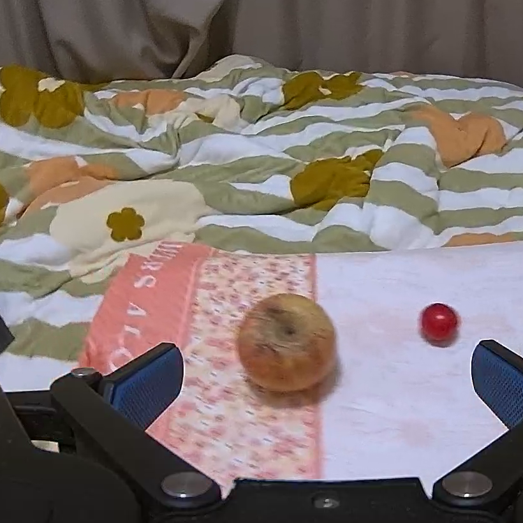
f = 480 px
Suppose the red cherry tomato at pixel column 439, row 323 leans over sideways onto the blemished apple. Which side of the red cherry tomato at pixel column 439, row 323 should be propped, right or left, camera's view? left
Moving rightward in the image from the red cherry tomato at pixel column 439, row 323, is the gripper heading away from or toward the blemished apple? away from
